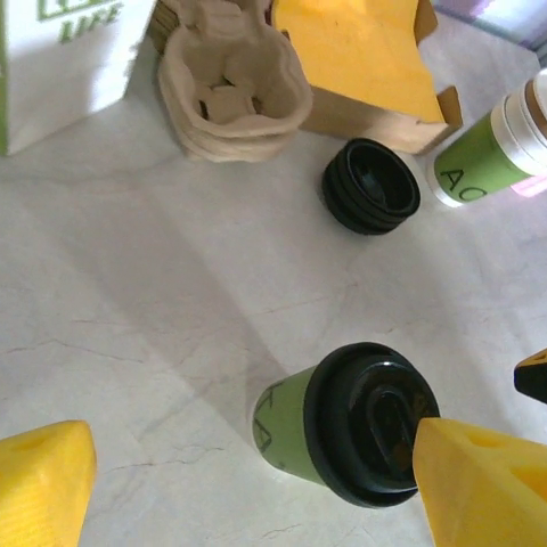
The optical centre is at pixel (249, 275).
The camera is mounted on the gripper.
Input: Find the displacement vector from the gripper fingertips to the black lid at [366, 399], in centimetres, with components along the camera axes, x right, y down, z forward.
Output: (6.1, 3.0, 14.3)
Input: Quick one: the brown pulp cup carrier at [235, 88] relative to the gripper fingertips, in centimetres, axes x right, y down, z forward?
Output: (-1.3, -19.3, 28.4)
